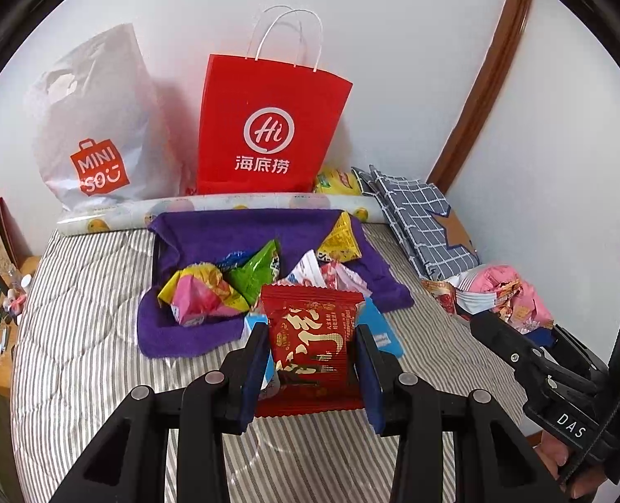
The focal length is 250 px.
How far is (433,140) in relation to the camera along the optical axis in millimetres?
645

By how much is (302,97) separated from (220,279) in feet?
1.009

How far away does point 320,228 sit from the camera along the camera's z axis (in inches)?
18.48

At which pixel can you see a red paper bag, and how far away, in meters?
[270, 122], 0.375 meters

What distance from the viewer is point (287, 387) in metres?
0.096

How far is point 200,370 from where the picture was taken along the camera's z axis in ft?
0.758

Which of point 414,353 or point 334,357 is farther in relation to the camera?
point 414,353

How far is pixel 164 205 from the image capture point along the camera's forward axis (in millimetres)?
345

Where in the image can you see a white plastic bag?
[97,122]

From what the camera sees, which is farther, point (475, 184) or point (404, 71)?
point (475, 184)

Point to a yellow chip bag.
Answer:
[339, 181]

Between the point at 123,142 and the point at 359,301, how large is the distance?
373mm

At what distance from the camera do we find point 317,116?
38.9cm

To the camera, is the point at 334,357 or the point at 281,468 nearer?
the point at 334,357

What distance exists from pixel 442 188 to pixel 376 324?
0.658m

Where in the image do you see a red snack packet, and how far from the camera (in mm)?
(310, 348), 98 mm

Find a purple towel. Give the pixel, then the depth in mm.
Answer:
[232, 233], 400 mm

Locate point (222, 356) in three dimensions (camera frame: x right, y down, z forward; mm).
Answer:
(-98, 116, 252)

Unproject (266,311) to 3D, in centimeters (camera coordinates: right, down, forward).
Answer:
(-2.1, 2.9, 11.8)

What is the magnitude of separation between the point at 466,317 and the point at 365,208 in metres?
0.414

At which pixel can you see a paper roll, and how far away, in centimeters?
(224, 208), 39.1 centimeters

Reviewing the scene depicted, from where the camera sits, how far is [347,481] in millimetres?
175

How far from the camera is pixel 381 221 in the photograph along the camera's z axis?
55.7 centimetres
